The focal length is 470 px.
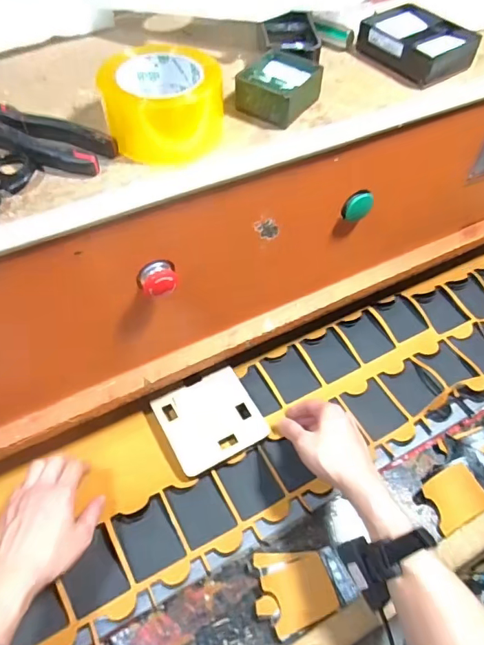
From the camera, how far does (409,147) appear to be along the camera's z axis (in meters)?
0.548

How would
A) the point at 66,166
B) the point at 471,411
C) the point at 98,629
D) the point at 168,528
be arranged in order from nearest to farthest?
the point at 66,166
the point at 98,629
the point at 168,528
the point at 471,411

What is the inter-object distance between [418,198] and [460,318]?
24.9 centimetres

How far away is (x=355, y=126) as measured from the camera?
0.493 m

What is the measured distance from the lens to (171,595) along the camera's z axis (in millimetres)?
548

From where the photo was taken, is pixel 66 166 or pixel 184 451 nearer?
pixel 66 166

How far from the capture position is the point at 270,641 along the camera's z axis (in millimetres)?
542

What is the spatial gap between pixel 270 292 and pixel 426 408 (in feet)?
0.955

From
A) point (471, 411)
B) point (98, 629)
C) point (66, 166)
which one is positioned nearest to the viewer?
point (66, 166)

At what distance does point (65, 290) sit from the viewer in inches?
26.99

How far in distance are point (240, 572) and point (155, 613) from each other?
111 millimetres

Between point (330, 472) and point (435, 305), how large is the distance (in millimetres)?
426

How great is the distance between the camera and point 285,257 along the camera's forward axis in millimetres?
597

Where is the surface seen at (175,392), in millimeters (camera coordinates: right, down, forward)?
(-95, 101, 673)

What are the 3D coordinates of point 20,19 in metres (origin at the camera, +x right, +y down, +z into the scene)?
(-0.272, -0.373, 0.593)

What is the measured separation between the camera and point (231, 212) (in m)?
0.513

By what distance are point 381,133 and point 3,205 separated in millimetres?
379

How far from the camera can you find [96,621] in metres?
0.528

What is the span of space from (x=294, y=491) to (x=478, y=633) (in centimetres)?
26.8

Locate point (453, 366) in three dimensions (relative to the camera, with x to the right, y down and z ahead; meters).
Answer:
(0.330, 0.068, 0.726)

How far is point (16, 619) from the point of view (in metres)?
0.416

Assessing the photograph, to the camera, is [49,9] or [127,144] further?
[49,9]

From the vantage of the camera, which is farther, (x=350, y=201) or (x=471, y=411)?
(x=471, y=411)
